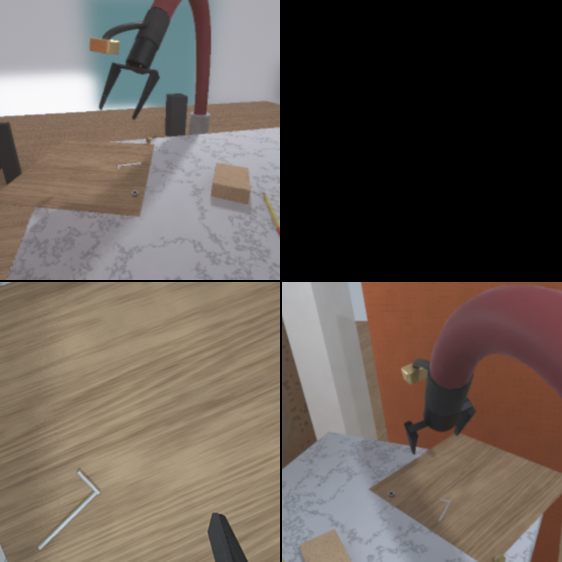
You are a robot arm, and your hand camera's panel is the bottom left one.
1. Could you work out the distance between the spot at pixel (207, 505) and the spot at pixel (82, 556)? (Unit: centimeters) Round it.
11 cm
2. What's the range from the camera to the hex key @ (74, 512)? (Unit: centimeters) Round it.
26 cm
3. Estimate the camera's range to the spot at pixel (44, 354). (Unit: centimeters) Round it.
26 cm
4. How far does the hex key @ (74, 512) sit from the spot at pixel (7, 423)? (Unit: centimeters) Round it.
8 cm
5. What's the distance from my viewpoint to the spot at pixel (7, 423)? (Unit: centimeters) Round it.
25 cm
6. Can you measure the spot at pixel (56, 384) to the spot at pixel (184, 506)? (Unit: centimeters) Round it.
14 cm
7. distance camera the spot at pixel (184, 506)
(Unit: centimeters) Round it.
28 cm
